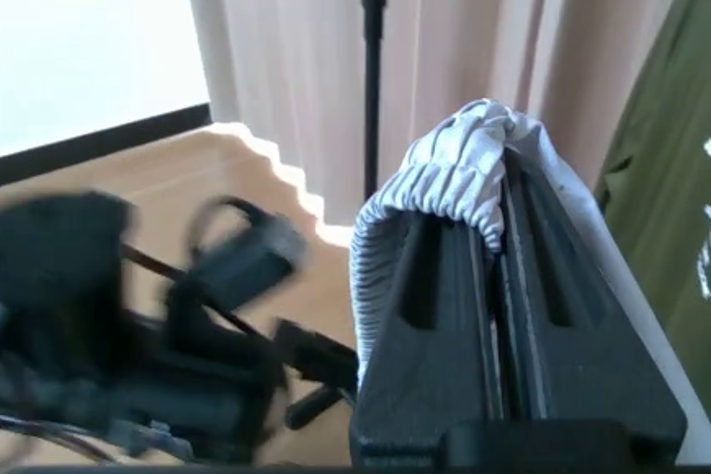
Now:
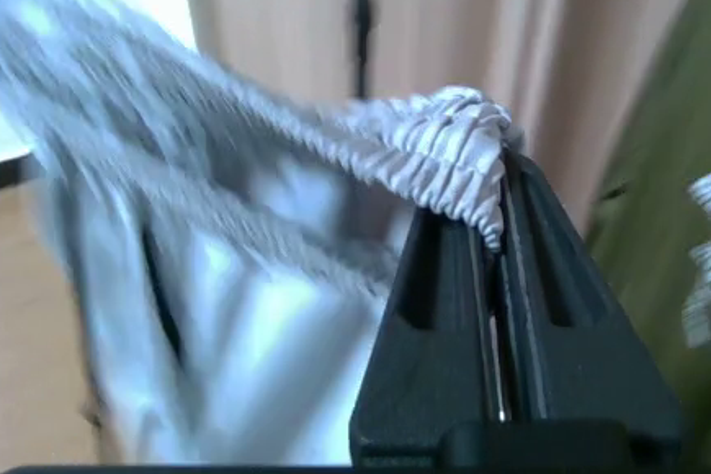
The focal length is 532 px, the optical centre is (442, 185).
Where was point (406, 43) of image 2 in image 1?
[414, 24]
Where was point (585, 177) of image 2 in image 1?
[593, 151]
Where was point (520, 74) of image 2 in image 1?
[528, 51]
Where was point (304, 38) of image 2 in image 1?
[312, 23]
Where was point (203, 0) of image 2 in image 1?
out of view
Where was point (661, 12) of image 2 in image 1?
out of view
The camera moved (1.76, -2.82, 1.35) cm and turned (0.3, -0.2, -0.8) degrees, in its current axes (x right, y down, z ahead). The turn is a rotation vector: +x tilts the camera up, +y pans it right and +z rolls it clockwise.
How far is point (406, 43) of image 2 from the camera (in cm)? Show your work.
Same point in image 1: (414, 24)
Lens distortion: small
Without the rotation = (414, 24) rotated by (-0.3, 0.2, 0.8) degrees = (418, 27)
Shift in y = 27 - 43 = -16 px
Pixels from centre = 27 - 185 = -158 px
Depth = (focal length * move down - pixels from centre * move ahead) / shift = (532 * (-2.82) - (-158) * 1.35) / (-16) = (-1500.24 - (-213.3)) / (-16) = -1286.94 / (-16) = 80.4 cm
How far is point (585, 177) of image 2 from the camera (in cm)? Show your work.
Same point in image 1: (593, 151)
Lens distortion: small
Without the rotation = (593, 151) rotated by (-0.3, 0.2, 0.8) degrees = (595, 156)
Shift in y = 156 - 177 = -21 px
Pixels from centre = 156 - 185 = -29 px
Depth = (focal length * move down - pixels from centre * move ahead) / shift = (532 * (-2.82) - (-29) * 1.35) / (-21) = (-1500.24 - (-39.15)) / (-21) = -1461.09 / (-21) = 69.6 cm
